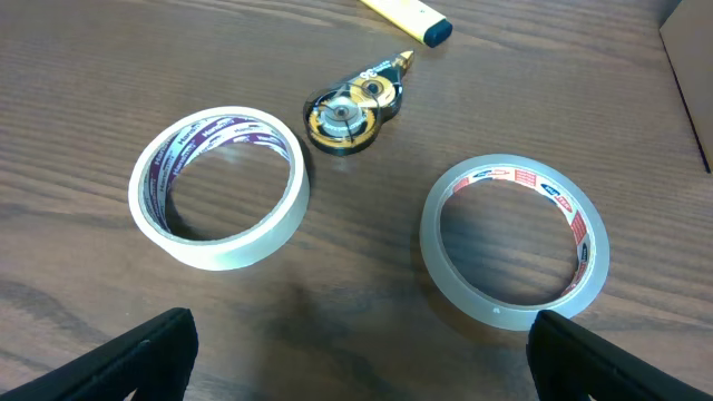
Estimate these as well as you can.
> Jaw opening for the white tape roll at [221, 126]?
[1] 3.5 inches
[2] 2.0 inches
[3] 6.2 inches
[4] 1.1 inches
[1]
